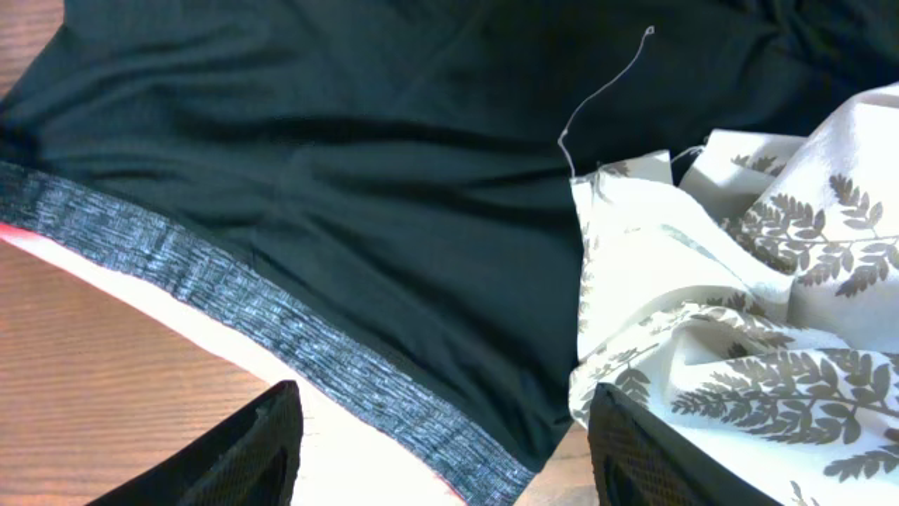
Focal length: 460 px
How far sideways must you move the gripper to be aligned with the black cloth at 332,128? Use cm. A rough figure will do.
6 cm left
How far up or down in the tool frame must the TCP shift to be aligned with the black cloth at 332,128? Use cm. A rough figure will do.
3 cm up
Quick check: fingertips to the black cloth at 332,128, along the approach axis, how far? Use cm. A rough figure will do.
18 cm
